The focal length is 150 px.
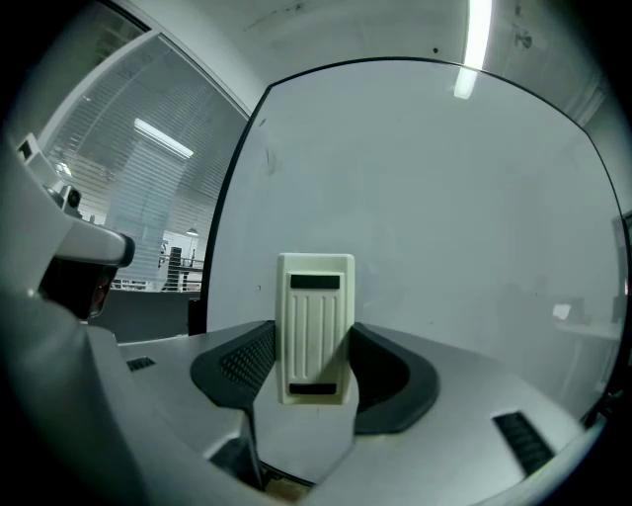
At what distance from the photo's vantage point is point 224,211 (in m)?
0.219

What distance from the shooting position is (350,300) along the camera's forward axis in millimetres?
94

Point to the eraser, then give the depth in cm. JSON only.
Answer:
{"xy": [314, 295], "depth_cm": 9.3}

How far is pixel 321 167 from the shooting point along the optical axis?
6.70 inches

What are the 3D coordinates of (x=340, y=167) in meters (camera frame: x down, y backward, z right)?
(-0.098, -0.162, 0.028)

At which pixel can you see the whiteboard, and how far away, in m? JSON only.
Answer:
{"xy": [445, 217], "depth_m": 0.116}

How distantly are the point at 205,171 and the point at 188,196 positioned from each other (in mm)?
222

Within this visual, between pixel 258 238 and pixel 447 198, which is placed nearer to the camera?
pixel 447 198

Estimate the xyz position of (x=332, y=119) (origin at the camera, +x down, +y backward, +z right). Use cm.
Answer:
(-19.9, -18.1, 2.4)

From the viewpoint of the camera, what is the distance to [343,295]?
0.094 m

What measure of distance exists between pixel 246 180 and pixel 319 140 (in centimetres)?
12.8

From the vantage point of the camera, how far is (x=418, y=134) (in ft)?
0.444

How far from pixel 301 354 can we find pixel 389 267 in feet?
0.333

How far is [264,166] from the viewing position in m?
0.206

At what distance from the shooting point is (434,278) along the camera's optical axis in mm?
112

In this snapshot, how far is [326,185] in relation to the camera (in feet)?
0.536

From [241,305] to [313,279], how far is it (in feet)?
0.446

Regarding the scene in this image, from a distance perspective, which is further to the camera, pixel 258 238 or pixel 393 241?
pixel 258 238

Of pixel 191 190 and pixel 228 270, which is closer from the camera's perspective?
pixel 228 270
